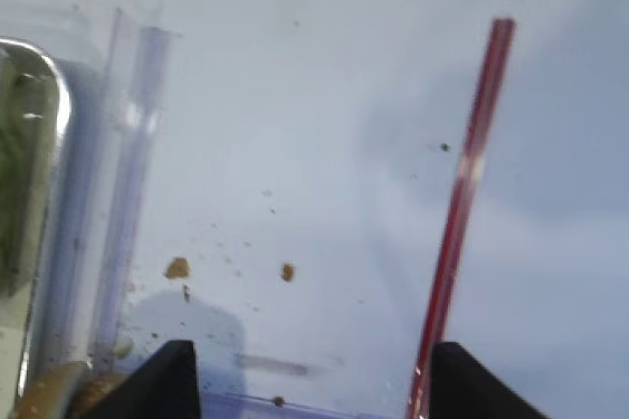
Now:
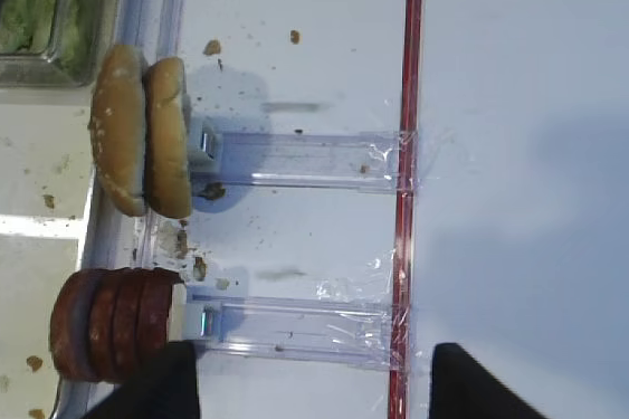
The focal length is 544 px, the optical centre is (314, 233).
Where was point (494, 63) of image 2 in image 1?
[537, 352]
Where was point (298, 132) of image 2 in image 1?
[281, 403]
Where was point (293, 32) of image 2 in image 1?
[286, 267]
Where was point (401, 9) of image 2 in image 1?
[430, 257]
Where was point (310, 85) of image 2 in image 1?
[300, 341]
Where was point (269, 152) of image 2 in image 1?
out of view
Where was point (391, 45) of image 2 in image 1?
[411, 304]
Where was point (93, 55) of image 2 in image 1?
[14, 258]
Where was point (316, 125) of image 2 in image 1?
[304, 395]
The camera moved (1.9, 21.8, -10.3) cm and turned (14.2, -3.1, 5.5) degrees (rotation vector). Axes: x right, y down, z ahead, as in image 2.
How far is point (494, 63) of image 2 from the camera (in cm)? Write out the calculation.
In image 1: (537, 352)
Lens distortion: small
Without the rotation = (537, 352) rotated by (-14.2, 3.1, -5.5) degrees = (612, 483)
Shift in y = 483 - 63 = 420 px
Pixels from centre = 483 - 233 = 250 px
Depth = (focal length * move down - pixels from centre * move ahead) / shift = (544 * 21.8 - 250 * (-10.3)) / 420 = (11859.2 - (-2575)) / 420 = 14434.2 / 420 = 34.4 cm
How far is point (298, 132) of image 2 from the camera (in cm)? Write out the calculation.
In image 1: (281, 403)
Lens distortion: small
Without the rotation = (281, 403) rotated by (-14.2, 3.1, -5.5) degrees = (334, 568)
Shift in y = 568 - 132 = 436 px
Pixels from centre = 568 - 233 = 335 px
Depth = (focal length * move down - pixels from centre * move ahead) / shift = (544 * 21.8 - 335 * (-10.3)) / 436 = (11859.2 - (-3450.5)) / 436 = 15309.7 / 436 = 35.1 cm
